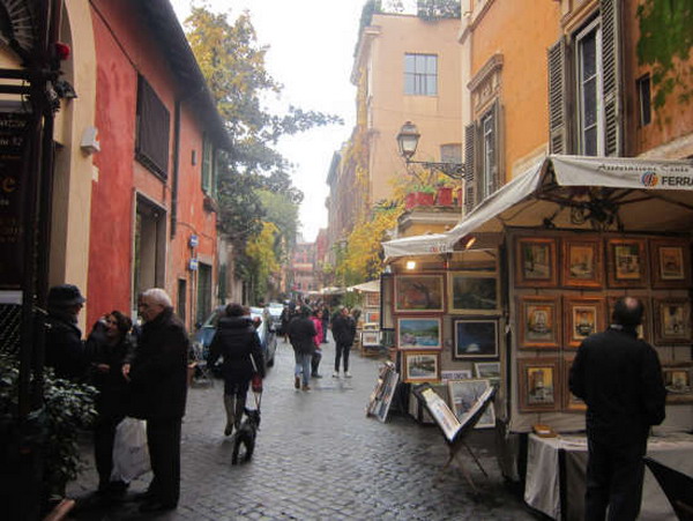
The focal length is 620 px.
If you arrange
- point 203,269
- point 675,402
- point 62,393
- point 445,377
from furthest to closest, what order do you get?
1. point 203,269
2. point 445,377
3. point 675,402
4. point 62,393

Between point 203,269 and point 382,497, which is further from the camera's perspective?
point 203,269

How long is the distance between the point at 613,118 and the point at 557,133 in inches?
60.4

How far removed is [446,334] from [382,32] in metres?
26.9

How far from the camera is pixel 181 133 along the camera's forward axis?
1530 cm

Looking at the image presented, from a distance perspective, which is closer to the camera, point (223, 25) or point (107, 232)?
point (107, 232)

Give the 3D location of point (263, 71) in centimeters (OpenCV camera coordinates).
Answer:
(-325, -746, 2444)

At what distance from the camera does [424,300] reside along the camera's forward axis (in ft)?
27.1

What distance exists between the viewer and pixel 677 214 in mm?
5949

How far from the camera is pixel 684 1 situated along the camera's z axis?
6320 mm

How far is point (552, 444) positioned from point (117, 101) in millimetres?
8352

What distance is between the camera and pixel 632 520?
13.4 ft

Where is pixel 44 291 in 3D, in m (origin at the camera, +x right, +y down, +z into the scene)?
(-1.90, 0.20, 3.89)

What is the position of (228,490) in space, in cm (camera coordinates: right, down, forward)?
(-111, 216, 582)

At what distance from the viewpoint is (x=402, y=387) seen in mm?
10078

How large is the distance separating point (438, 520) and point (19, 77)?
14.7ft

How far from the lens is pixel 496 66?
37.6 feet

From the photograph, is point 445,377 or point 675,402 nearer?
point 675,402

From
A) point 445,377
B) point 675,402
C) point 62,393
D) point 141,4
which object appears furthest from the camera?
point 141,4

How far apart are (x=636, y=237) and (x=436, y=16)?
2919 cm

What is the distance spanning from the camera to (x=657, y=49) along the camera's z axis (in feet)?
22.2

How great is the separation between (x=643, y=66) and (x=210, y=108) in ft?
39.0

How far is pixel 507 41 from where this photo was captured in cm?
1126
